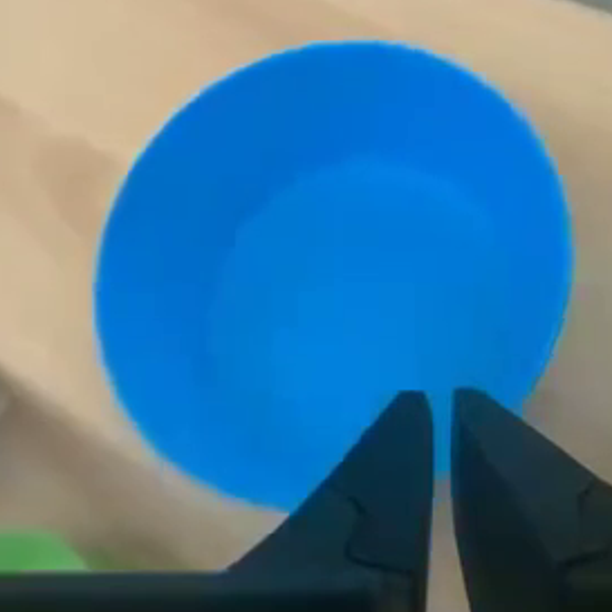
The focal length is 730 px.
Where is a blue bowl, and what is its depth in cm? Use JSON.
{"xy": [337, 247], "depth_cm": 21.3}
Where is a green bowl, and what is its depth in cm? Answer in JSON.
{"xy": [16, 550], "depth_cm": 34.5}
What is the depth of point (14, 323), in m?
0.240
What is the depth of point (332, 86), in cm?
19.5
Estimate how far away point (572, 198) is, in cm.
20.8
